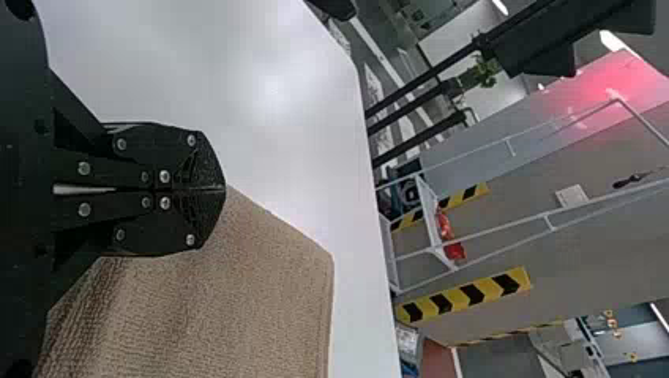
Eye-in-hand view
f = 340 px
> How far is the spot at pixel (583, 350) from where the picture was taken? Give it in m. No need to be exact. Number only.
6.6
> The spot at pixel (216, 139) or the spot at pixel (469, 167): which one is farther away from the camera?
spot at pixel (469, 167)
> distance camera the spot at pixel (399, 307)
Give it in m. No need to be exact. Number only.
2.1
> What's the spatial distance between the spot at pixel (475, 260) and the spot at pixel (583, 350)? Give it in m. No need to be exact. Number only.
6.7
> Taking depth into account, what's the distance between the spot at pixel (399, 307) and the spot at pixel (216, 139)? Give it in m. No need to be exact. Number only.
2.0
> What depth does the camera see the spot at pixel (475, 260) at? Give it in m. No need to be exact. Number only.
1.9
